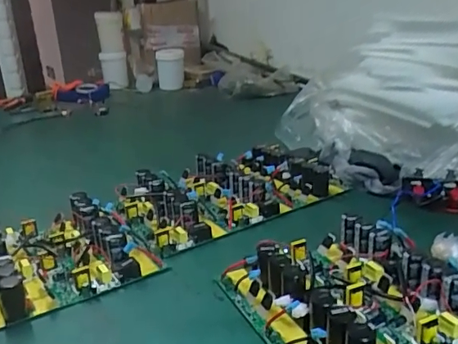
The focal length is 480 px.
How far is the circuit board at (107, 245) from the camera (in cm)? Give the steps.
Edges: (71, 195), (146, 277)
True size ≈ 17.5 cm
Size in pixels = √((146 - 71)² + (277 - 195)²) = 111 px
Depth = focal length × true size / size in pixels = 480 × 17.5 / 111 = 75.7 cm
